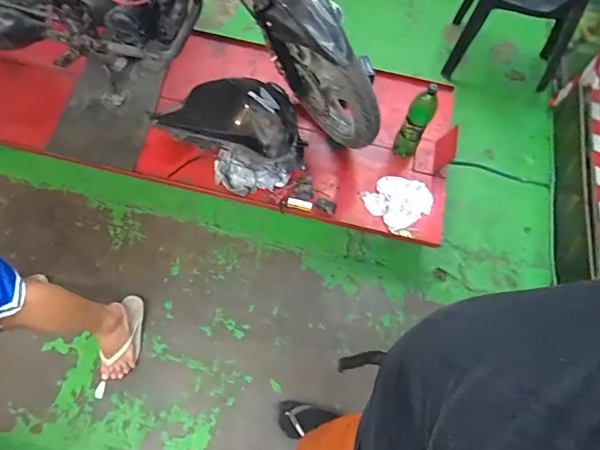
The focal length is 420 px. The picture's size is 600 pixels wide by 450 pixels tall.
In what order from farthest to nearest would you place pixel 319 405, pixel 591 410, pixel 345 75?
pixel 319 405
pixel 345 75
pixel 591 410

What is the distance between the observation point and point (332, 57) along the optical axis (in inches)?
43.29

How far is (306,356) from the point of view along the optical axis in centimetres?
141.1

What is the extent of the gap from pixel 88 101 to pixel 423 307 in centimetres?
141.7

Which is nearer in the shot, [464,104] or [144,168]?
[144,168]

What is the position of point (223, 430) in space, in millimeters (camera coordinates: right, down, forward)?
(-237, 634, 1299)

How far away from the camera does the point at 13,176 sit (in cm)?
154.9

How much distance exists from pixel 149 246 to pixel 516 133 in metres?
1.527

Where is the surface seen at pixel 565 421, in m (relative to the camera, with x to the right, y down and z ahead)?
(0.137, 0.101, 0.220)

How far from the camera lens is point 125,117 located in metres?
1.621

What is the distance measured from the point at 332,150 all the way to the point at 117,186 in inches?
31.37

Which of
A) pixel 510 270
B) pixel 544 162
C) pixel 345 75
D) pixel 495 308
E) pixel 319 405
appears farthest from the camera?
pixel 544 162

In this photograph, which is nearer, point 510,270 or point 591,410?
point 591,410

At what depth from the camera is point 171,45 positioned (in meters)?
1.377

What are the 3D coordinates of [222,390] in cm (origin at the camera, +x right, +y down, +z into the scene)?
(-24.7, 53.0, 134.3)

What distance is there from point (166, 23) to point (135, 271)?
2.655 feet

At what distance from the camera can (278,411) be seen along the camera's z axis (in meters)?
1.322

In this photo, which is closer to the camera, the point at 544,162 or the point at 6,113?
the point at 544,162

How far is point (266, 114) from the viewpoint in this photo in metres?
1.207

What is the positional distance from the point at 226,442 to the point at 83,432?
0.431m

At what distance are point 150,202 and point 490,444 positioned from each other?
150.5cm

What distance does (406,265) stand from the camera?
1556mm

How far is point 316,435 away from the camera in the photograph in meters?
0.824
